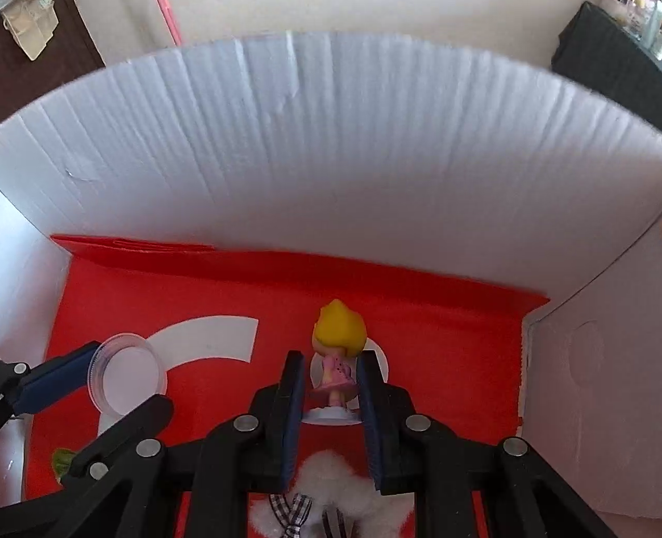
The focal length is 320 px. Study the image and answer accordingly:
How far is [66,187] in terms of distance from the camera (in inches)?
3.92

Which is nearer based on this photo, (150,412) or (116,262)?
(150,412)

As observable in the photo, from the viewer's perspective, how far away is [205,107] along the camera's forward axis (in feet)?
0.224

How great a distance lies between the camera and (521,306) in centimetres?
11.5

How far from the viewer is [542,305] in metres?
0.110

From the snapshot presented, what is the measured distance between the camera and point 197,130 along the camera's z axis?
75mm

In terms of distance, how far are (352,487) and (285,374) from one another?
0.163 feet

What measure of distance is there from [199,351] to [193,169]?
8.3cm

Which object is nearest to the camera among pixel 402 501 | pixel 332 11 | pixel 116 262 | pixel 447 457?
pixel 447 457

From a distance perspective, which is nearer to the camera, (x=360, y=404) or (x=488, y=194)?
(x=488, y=194)

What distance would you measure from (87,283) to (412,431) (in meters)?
0.185

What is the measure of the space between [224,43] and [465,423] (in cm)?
14.8

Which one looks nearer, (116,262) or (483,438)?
(483,438)

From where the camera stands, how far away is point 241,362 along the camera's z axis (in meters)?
0.131

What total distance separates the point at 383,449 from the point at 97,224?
0.150 meters

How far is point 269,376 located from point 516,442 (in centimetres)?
9.8

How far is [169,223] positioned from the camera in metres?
0.116

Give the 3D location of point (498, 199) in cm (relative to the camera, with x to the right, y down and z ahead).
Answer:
(4.3, -1.8, 7.4)

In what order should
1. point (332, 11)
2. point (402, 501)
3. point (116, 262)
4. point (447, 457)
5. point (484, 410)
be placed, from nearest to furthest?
point (447, 457) → point (402, 501) → point (484, 410) → point (116, 262) → point (332, 11)

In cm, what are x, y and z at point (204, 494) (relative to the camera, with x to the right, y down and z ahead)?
(-2.6, 4.6, 5.0)

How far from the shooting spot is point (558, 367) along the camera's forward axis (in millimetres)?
99

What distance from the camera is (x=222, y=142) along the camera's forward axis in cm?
7.8

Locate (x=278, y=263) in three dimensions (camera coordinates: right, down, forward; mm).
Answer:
(-20, -2, 125)
